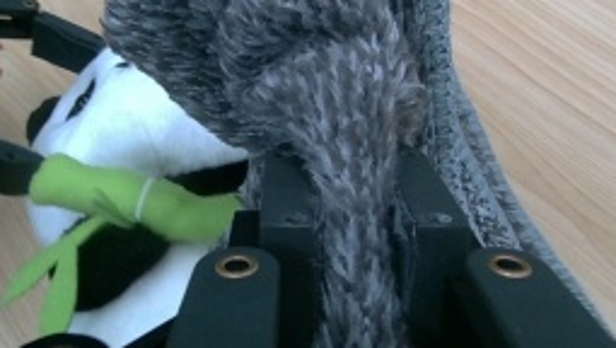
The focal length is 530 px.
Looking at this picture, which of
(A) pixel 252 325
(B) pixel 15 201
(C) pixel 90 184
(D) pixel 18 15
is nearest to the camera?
(A) pixel 252 325

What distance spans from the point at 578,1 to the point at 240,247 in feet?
1.139

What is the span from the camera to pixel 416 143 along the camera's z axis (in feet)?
0.354

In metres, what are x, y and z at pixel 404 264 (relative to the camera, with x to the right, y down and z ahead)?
(0.015, 0.014, 0.082)

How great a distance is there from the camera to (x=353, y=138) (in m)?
0.087

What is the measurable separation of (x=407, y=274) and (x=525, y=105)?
0.259 meters

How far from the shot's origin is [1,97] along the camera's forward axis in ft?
1.190

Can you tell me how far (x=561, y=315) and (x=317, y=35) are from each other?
5.7 centimetres

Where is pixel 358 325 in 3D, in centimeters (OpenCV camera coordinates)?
(0.8, 2.3, 8.0)

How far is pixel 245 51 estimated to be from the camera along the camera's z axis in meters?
0.093

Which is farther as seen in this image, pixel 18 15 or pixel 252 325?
pixel 18 15

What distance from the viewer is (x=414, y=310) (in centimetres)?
8.1

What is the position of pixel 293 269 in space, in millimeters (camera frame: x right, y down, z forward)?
(-2, 14, 78)

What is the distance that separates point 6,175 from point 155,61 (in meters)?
0.128

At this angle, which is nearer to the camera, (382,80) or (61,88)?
(382,80)

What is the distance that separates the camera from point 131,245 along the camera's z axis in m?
0.164

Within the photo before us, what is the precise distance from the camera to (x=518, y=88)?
0.314 m

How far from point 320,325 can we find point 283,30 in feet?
0.161

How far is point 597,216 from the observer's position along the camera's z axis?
0.888 ft

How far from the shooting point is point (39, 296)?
0.939 feet

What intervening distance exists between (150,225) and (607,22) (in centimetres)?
31.1

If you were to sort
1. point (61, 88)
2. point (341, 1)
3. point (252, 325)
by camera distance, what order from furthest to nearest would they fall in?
point (61, 88)
point (341, 1)
point (252, 325)

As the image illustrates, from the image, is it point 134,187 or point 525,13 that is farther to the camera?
point 525,13
